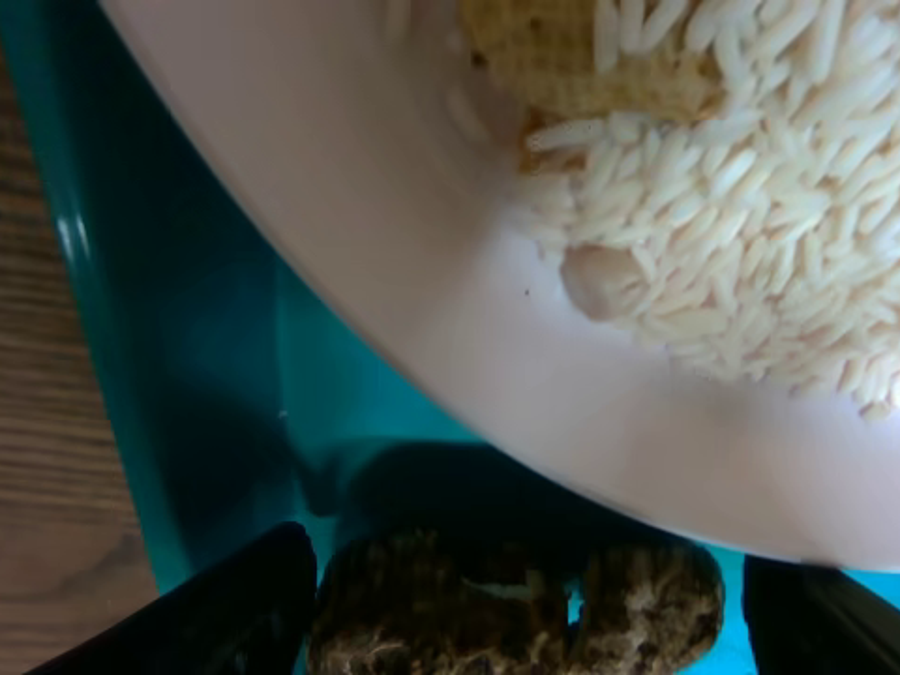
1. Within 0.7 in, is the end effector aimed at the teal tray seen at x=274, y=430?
No.
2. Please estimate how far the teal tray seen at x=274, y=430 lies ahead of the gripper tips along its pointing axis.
Roughly 0.5 cm ahead of the tips.
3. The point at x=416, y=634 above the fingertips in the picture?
No.
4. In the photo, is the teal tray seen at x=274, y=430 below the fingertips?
No.
